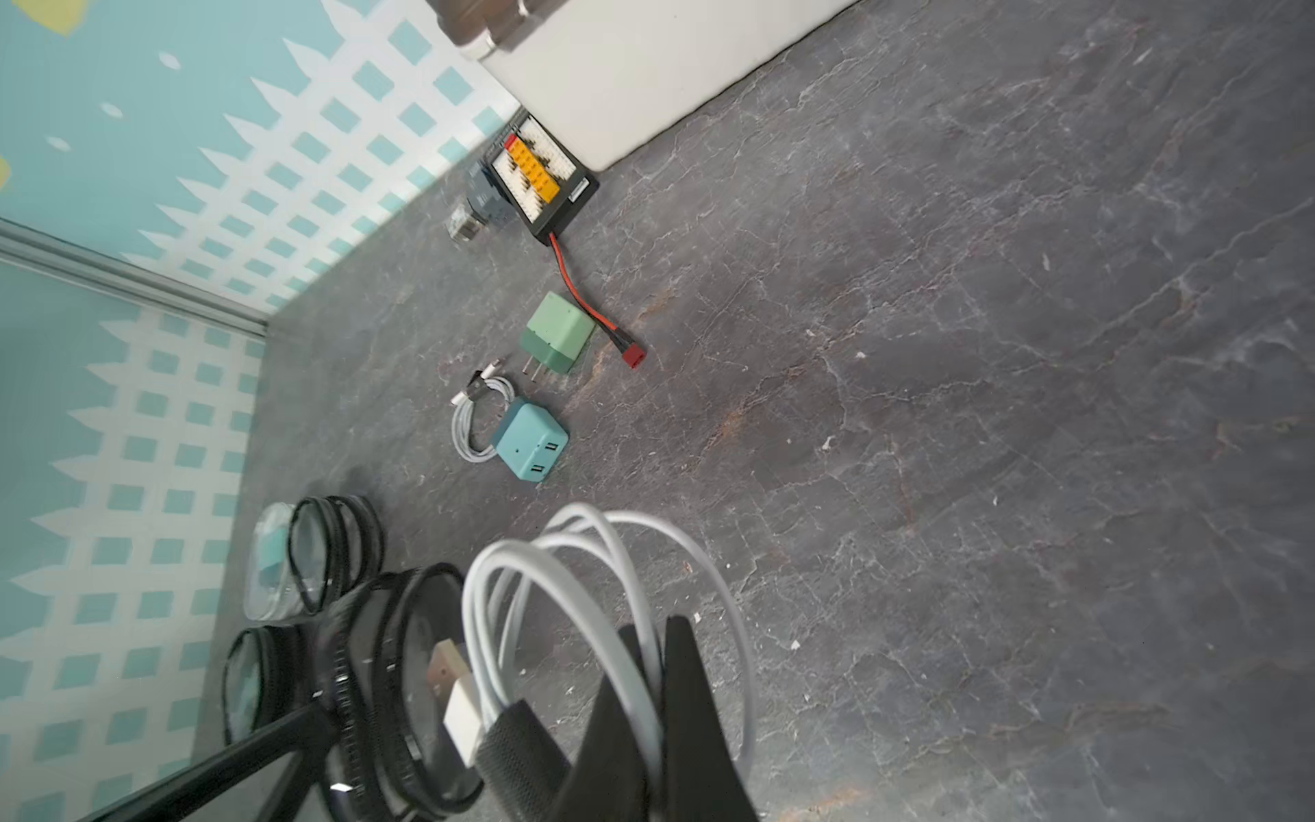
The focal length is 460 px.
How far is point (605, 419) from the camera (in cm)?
32.4
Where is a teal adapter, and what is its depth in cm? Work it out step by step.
Location: (531, 440)
Edges: (500, 423), (556, 459)
Span in the image = sqrt((556 - 500)**2 + (459 - 423)**2) = 67 px
Physical span ~ 4.9 cm
Depth = focal length * physical span / span in the image = 460 * 4.9 / 67 = 33.6 cm
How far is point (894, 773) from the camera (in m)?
0.195
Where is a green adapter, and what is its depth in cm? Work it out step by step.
Location: (559, 329)
Edges: (526, 325), (578, 354)
Span in the image = sqrt((578 - 526)**2 + (354 - 325)**2) = 60 px
Physical span ~ 4.5 cm
Depth = focal length * physical span / span in the image = 460 * 4.5 / 60 = 34.5 cm
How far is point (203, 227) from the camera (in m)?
0.604
